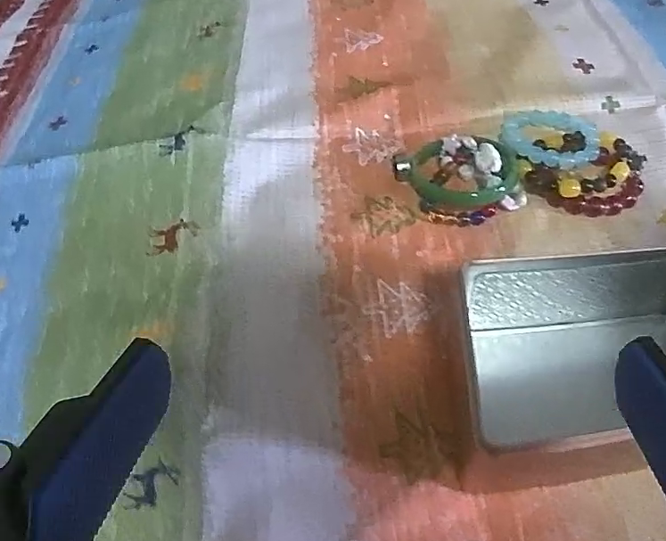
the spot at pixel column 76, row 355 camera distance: 296 mm
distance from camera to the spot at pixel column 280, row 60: 436 mm
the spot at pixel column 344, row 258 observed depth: 321 mm
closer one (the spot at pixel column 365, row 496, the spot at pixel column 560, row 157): The spot at pixel column 365, row 496
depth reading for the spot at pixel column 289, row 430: 261 mm
